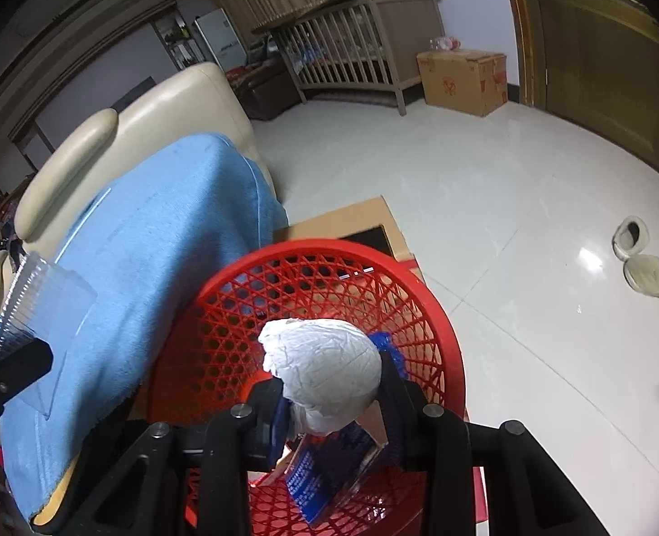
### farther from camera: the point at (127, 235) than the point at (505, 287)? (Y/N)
N

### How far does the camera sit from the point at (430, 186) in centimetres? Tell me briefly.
About 107.1 centimeters.

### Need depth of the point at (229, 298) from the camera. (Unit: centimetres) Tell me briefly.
Approximately 24.6 centimeters.

